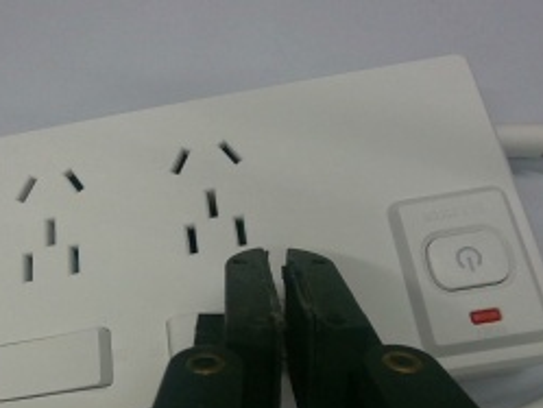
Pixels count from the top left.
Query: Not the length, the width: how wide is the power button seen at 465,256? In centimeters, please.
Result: 1.8 cm
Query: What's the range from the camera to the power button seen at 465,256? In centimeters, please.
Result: 11.0 cm
